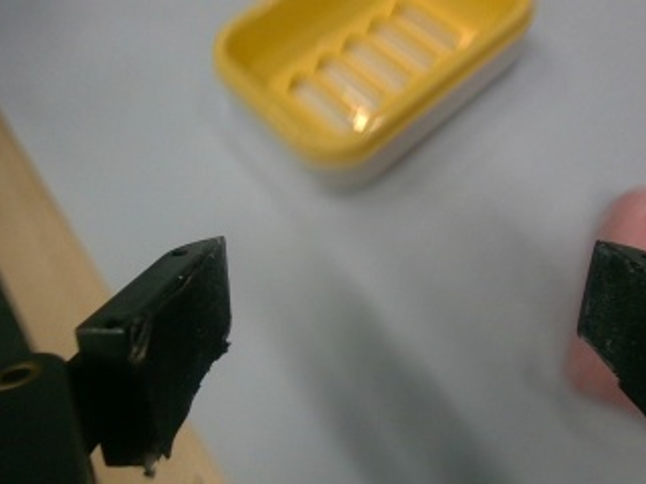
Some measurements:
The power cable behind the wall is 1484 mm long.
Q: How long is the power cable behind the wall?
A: The power cable behind the wall is 1484 mm long.
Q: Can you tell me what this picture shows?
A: A blurry close-up from a gripper's camera shows a yellow slotted soap dish with a white base and part of a pink object on a pale surface, with the black gripper jaws at the sides.
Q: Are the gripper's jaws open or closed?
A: Open
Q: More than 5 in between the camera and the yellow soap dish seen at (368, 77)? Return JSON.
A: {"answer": true}
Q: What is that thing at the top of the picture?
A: It looks like a yellow soap dish with slots and a white base.
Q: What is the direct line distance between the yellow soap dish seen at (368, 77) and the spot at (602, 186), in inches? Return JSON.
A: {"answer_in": 4.6}
